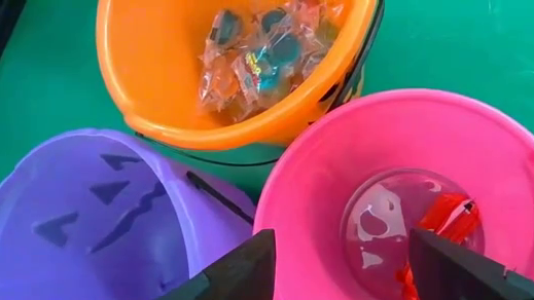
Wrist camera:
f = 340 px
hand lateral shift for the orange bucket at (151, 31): Left: 0.120 meters
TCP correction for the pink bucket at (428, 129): Right: 0.050 meters and up: 0.021 meters
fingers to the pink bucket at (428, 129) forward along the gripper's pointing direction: 0.086 meters
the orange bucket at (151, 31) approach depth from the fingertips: 0.147 meters
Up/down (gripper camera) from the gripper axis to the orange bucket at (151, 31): Up
